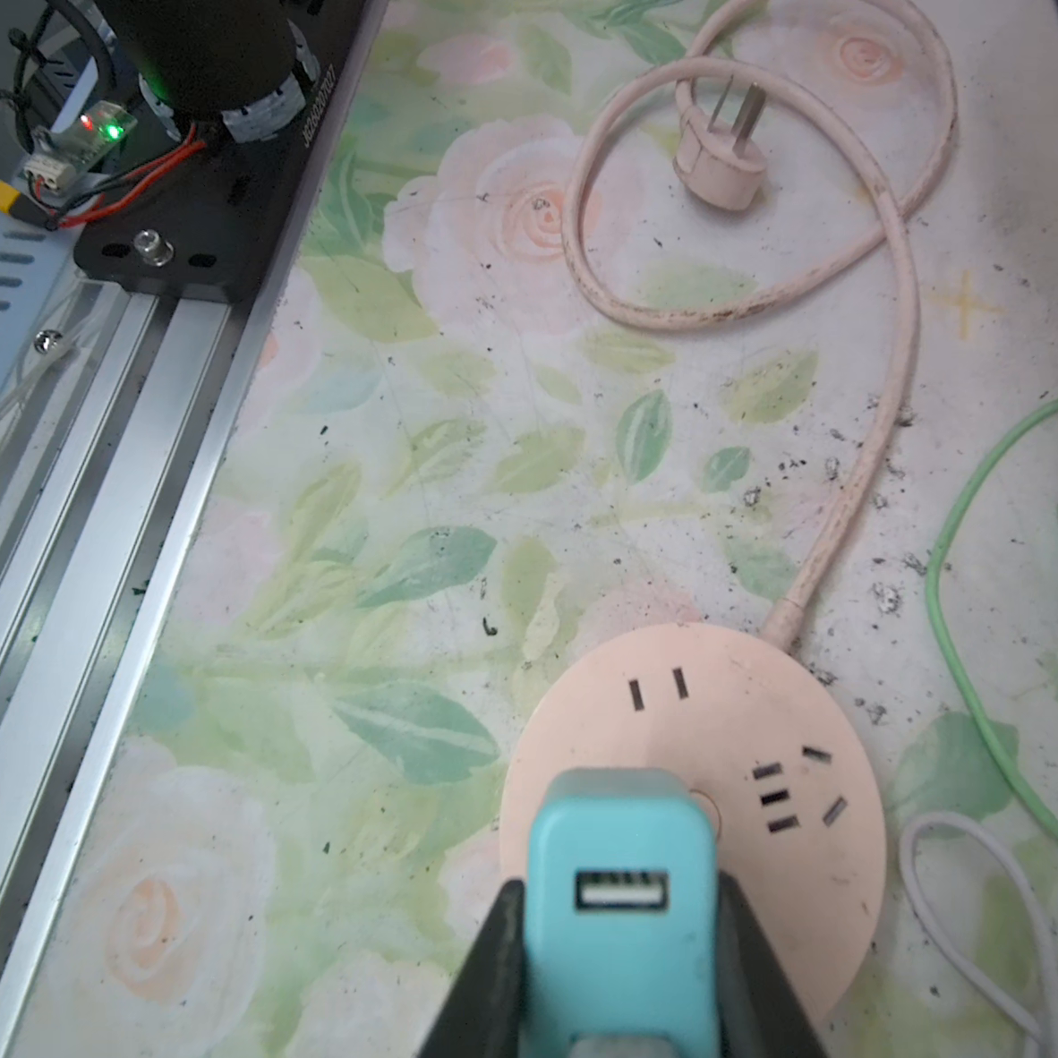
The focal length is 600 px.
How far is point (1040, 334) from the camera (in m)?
0.241
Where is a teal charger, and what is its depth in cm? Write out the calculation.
Pixel: (621, 897)
Edge pixels: (524, 921), (715, 921)
Apparent size = 715 - 524 = 191 px
Actual size ≈ 2.4 cm
Distance from the camera = focal length * actual size / apparent size = 600 * 2.4 / 191 = 7.5 cm
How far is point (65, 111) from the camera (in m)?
0.270
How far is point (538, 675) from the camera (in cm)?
19.6
